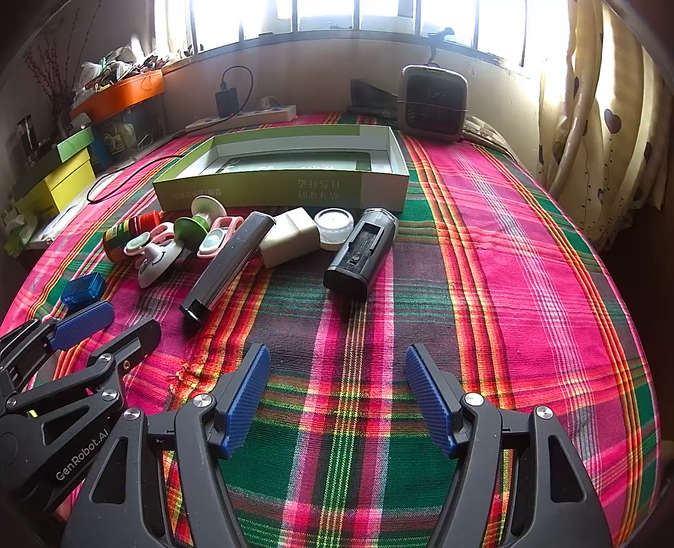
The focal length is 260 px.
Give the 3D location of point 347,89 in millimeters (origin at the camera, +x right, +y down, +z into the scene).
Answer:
(28, -447, 479)

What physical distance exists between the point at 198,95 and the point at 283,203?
60.0 cm

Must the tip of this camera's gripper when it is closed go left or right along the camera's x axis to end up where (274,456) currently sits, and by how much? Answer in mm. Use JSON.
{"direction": "left", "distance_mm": 27}

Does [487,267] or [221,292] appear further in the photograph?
[487,267]

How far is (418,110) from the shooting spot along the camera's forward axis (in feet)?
1.118

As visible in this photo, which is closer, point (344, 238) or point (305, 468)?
point (305, 468)

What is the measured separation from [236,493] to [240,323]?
9.1 centimetres

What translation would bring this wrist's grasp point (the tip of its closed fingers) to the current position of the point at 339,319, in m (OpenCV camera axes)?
(0.001, -0.017, 0.011)

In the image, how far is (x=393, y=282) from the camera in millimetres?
158

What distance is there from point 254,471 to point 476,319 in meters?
0.142

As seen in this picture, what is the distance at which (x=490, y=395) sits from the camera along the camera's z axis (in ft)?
0.346

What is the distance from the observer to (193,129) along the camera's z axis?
1.487 ft

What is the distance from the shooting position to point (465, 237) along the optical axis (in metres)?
0.188

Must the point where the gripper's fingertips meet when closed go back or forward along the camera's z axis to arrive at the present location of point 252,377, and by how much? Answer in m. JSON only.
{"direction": "back", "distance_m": 0.037}

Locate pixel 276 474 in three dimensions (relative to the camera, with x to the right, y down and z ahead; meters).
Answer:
(-0.025, 0.081, 0.086)

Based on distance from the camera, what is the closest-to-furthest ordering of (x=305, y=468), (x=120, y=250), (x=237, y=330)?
(x=305, y=468), (x=237, y=330), (x=120, y=250)

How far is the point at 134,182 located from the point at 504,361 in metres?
0.510

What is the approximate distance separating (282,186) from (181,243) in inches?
3.65

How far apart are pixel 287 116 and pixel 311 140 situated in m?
0.228

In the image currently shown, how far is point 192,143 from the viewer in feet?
1.353

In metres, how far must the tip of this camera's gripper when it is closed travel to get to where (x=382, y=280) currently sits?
0.055

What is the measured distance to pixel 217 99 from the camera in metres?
0.424

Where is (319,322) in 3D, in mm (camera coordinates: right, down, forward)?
(-8, 21, 138)

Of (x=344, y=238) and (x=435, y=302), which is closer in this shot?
(x=435, y=302)

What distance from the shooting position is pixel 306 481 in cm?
8.4

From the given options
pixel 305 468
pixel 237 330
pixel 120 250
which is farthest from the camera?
pixel 120 250

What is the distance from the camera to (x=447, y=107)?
323mm
